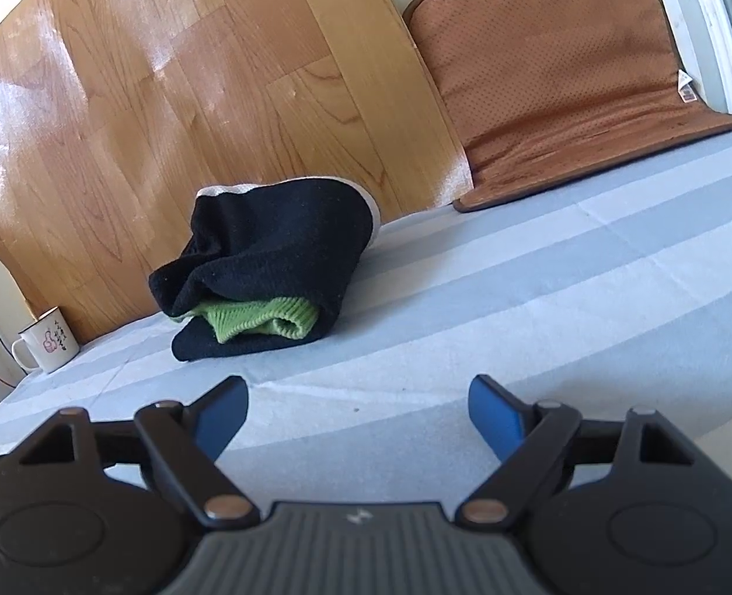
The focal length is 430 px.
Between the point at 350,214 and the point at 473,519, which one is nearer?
the point at 473,519

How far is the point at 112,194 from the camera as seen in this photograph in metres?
0.516

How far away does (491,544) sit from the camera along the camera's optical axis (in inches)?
1.98

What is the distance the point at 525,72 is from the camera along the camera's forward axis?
429mm

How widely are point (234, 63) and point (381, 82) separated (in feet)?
0.584

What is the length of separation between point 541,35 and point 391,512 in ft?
1.729

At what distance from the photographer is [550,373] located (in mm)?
174

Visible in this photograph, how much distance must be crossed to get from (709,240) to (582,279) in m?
0.087

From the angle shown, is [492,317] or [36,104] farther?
[36,104]

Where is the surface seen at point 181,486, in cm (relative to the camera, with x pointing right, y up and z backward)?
(-3.0, -3.2, -6.2)

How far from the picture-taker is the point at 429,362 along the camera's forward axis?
8.68 inches

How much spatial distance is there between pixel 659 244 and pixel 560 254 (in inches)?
2.66

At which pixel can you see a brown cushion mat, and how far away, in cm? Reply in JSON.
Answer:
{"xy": [559, 74], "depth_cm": 42.6}

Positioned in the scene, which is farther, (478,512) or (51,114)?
(51,114)

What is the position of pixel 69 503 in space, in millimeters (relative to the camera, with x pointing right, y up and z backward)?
(-45, -32, -50)

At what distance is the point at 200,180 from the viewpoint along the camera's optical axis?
51.1cm

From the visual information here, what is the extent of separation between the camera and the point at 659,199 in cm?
25.9

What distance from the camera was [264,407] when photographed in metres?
0.243
